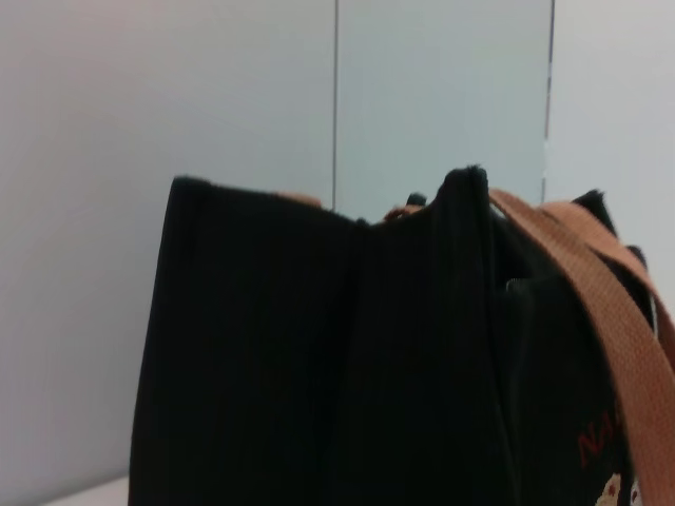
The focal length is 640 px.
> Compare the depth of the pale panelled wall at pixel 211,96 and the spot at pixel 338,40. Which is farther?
the spot at pixel 338,40
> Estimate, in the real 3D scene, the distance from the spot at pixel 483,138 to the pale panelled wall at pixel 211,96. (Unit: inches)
around 15.5 in
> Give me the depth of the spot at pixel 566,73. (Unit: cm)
around 85.4 cm
